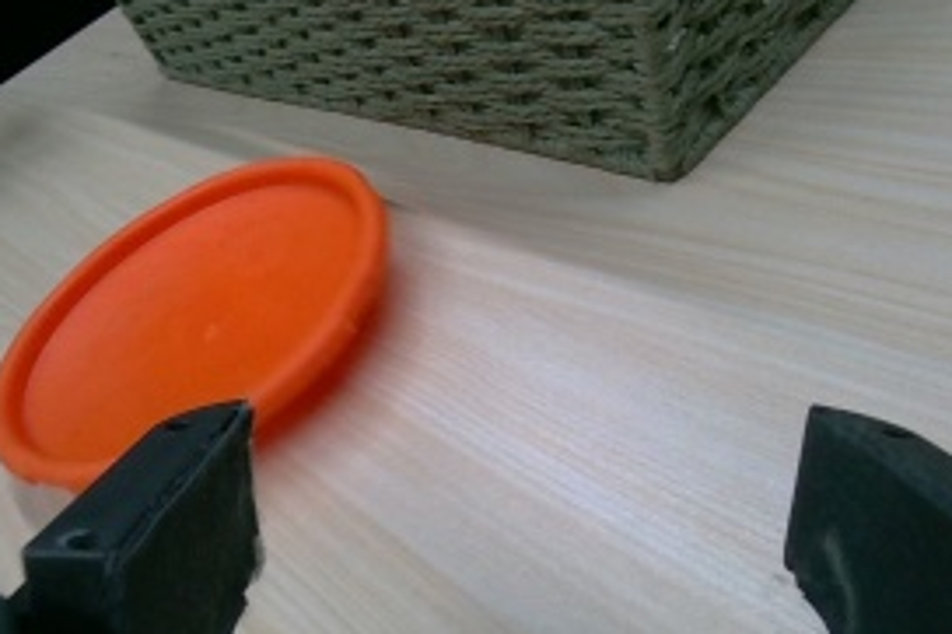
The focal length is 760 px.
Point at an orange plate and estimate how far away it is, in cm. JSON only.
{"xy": [204, 313], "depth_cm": 27.5}
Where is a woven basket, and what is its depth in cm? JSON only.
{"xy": [589, 64], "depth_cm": 22.9}
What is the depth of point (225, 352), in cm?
25.6
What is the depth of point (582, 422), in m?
0.191
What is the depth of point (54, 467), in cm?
22.1
